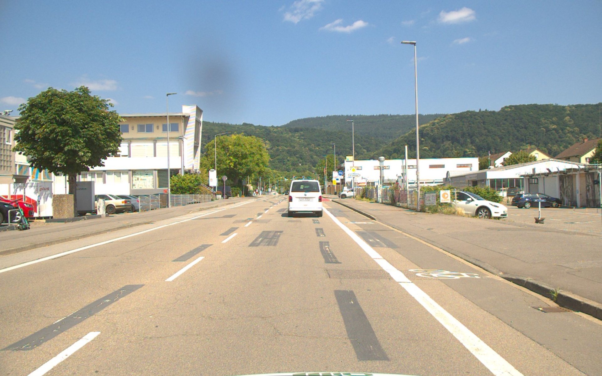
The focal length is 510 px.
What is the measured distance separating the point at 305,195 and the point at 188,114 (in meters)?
48.8

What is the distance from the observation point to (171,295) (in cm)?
726

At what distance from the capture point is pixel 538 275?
28.0 ft

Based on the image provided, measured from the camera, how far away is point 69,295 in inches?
297

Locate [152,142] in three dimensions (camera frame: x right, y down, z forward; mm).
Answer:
(-21130, -5553, 69533)

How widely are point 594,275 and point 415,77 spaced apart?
21.5 m

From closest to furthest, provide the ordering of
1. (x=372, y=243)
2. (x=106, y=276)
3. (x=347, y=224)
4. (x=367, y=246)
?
(x=106, y=276) < (x=367, y=246) < (x=372, y=243) < (x=347, y=224)

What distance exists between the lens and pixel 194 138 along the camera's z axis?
72.5m

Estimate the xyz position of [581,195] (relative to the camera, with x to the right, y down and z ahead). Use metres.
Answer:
(26.00, 1.00, 47.73)

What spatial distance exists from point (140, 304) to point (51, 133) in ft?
70.3

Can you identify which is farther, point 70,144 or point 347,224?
point 70,144

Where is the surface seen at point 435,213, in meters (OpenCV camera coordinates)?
(6.61, 1.37, 25.82)

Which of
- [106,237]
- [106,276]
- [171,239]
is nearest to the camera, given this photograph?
[106,276]

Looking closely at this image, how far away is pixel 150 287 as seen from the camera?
7.95 m

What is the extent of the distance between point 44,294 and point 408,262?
6.94 meters

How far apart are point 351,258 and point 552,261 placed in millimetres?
4046

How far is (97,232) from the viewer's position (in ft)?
66.6

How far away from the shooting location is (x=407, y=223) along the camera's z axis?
68.8 feet

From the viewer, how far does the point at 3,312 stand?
6.56m

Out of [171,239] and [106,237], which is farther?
[106,237]

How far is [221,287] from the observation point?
7.91 m

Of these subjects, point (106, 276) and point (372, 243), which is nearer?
point (106, 276)

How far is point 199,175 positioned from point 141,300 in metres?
62.7
